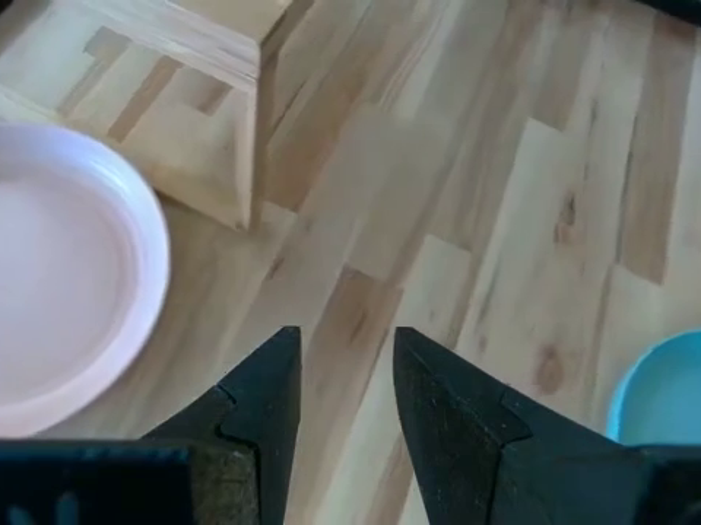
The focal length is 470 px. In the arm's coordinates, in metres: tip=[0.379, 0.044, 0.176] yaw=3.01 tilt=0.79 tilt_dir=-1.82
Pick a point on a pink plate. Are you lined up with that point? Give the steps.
Pink plate: pixel (5, 234)
Where the gripper would land if lowered vertically: (292, 430)
Offset right in the image ≈ -0.185 m
Offset up in the image ≈ 0.114 m
Image right, in the arm's axes = (cos(yaw), sin(yaw)) = (cos(3.01), sin(3.01)) = (-0.991, 0.131)
Image up, in the arm's axes = (-sin(yaw), cos(yaw)) = (-0.131, -0.991)
Move = offset right · image right + offset up · image up = -0.185 · (-0.991, 0.131) + 0.114 · (-0.131, -0.991) = (0.168, -0.137) m
Goal = tip + move = (0.379, 0.044) + (0.168, -0.137) = (0.547, -0.093) m
Length of the move = √(0.168² + (-0.137)²) = 0.217 m
Lined up (within 0.02 m)? 0.217 ≥ 0.02, so no
